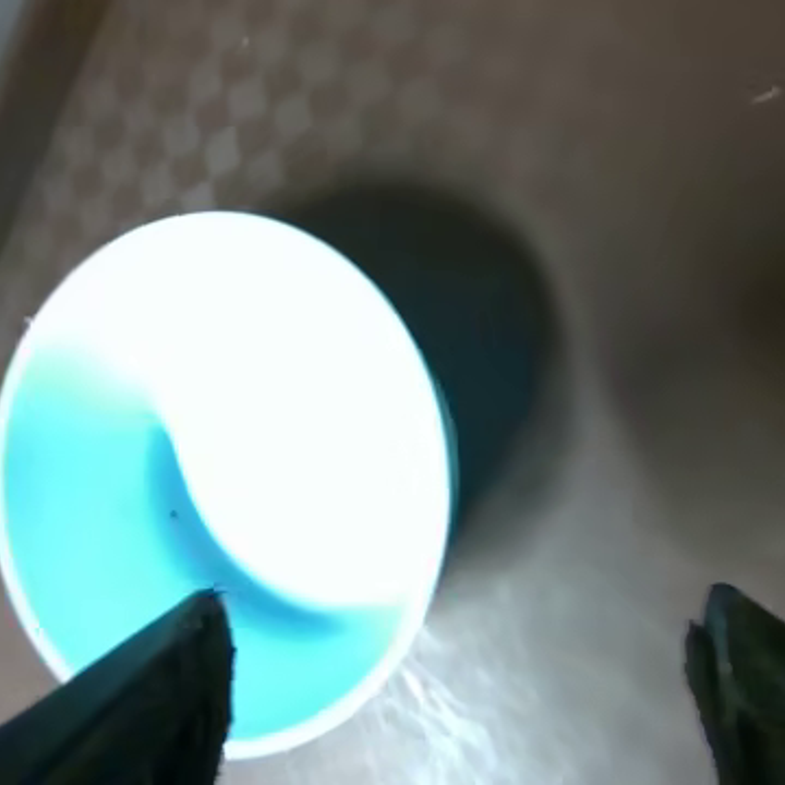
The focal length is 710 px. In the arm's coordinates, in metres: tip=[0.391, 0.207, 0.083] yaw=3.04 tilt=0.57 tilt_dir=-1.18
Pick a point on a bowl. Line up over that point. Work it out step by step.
Bowl: at (230, 439)
Where the gripper would land: (556, 550)
Offset right in the image ~ -0.095 m
Offset up in the image ~ 0.027 m
Image right, in the arm's axes = (cos(yaw), sin(yaw)) = (cos(3.04), sin(3.04)) = (-0.995, 0.101)
Image up, in the arm's axes = (-sin(yaw), cos(yaw)) = (-0.101, -0.995)
Move = offset right * image right + offset up * image up = -0.095 * (-0.995, 0.101) + 0.027 * (-0.101, -0.995) = (0.092, -0.036) m
New position = tip + move = (0.391, 0.207) + (0.092, -0.036) = (0.483, 0.171) m
Distance to move = sqrt(0.092**2 + (-0.036)**2) = 0.099 m
Lined up before the move (within 0.02 m)? 0.099 >= 0.02, so no
